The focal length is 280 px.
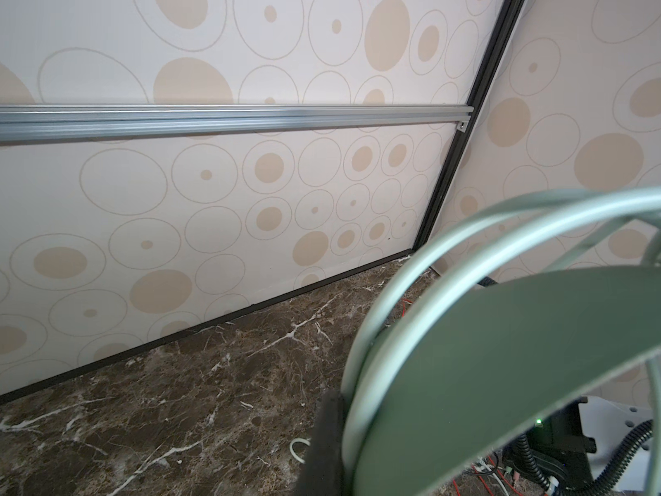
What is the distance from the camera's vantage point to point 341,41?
1.539 ft

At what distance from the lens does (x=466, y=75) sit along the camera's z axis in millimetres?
652

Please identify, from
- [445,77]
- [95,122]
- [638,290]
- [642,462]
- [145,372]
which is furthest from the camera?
[445,77]

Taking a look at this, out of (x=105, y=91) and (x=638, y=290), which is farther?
(x=105, y=91)

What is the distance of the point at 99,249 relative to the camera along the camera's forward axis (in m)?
0.476

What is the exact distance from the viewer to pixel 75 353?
1.815ft

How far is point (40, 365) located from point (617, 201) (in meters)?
0.775

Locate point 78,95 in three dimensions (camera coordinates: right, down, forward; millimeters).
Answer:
(-304, -174, 359)

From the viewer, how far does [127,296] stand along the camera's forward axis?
54.7 cm

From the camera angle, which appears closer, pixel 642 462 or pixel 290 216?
pixel 642 462

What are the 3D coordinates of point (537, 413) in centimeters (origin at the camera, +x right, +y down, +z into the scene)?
(3.5, 2.6, 4.5)

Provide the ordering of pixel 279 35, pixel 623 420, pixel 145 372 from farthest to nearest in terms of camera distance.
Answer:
pixel 145 372
pixel 279 35
pixel 623 420

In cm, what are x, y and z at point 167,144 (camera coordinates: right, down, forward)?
(-24.4, -14.5, 43.7)

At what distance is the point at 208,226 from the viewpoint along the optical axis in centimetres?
55.1

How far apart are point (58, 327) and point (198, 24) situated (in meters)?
0.518

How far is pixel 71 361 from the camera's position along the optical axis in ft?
1.823

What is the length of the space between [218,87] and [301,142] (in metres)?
0.166

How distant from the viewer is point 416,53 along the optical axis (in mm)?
553

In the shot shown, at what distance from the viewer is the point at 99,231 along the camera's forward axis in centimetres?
46.1

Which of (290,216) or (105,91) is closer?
(105,91)

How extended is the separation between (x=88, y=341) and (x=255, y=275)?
1.049 feet

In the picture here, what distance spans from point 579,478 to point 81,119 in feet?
2.104

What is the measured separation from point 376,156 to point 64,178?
0.549 m
